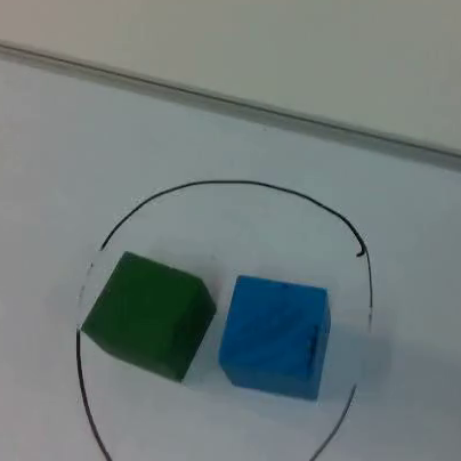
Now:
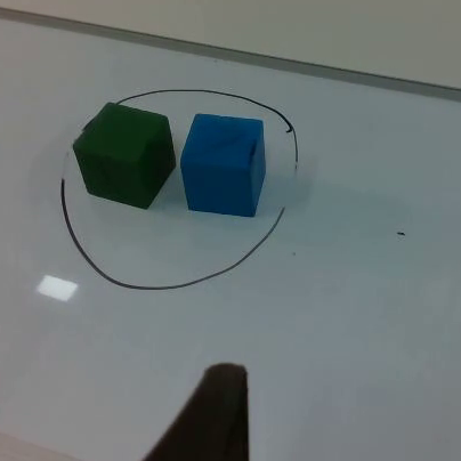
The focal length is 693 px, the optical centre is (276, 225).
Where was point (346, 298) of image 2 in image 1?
out of view
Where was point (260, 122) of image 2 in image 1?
[323, 293]
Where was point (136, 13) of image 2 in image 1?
[164, 45]
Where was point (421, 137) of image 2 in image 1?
out of view
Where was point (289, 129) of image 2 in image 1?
[361, 251]
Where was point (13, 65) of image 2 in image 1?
[15, 139]
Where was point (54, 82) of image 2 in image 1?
[65, 167]
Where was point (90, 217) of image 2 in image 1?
[111, 389]
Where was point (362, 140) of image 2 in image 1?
[456, 270]
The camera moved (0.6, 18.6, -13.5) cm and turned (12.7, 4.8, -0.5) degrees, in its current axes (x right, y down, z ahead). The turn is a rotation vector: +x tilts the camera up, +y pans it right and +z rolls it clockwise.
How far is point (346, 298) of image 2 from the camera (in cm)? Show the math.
In image 1: out of view, so can't triangulate
Estimated depth ≈ 44.5 cm
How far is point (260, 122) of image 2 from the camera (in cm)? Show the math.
In image 1: (323, 293)
Lens distortion: small
Corrected for the turn = (323, 293) rotated by (-12.7, -4.8, 0.5) degrees = (264, 454)
Parallax in y = 454 - 122 = 332 px
Pixels from centre = 454 - 225 = 229 px
Depth = (focal length * move down - pixels from centre * move ahead) / parallax = (693 * 18.6 - 229 * (-13.5)) / 332 = (12889.8 - (-3091.5)) / 332 = 15981.3 / 332 = 48.1 cm
